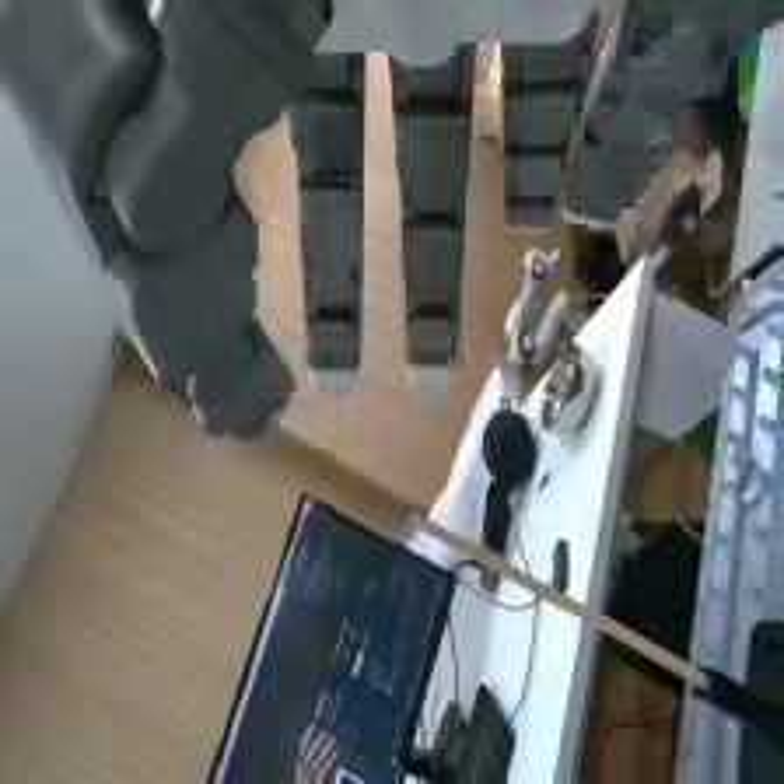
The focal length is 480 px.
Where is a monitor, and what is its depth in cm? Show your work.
Position in the image: (337, 666)
Endpoints: (256, 638), (422, 694)
Size in the image = sqrt((422 - 256)^2 + (694 - 638)^2) = 175 px
Real size ≈ 32.3 cm
Depth = focal length * real size / size in the image = 480 * 32.3 / 175 = 88.6 cm
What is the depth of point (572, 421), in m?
0.728
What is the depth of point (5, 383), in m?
2.027
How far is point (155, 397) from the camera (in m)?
2.736
